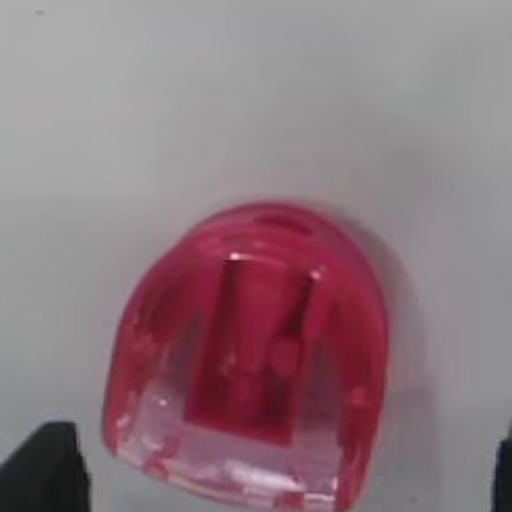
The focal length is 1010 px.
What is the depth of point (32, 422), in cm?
15.7
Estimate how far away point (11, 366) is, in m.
0.155
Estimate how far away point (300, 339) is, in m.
0.132
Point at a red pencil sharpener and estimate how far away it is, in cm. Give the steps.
Position in the image: (244, 389)
Edge pixels: (225, 499), (280, 205)
Apparent size = √((280 − 225)² + (499 − 205)²) = 299 px
Physical size ≈ 4.1 cm
Distance = focal length × physical size ÷ apparent size = 1010 × 4.1 ÷ 299 = 13.8 cm
